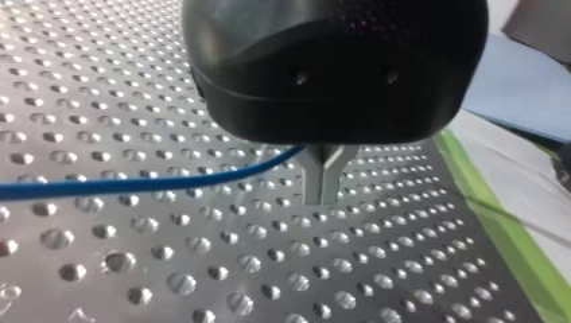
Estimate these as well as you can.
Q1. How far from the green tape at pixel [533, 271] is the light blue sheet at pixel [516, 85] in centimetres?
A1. 78.8

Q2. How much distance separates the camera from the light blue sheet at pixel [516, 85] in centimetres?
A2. 91.0

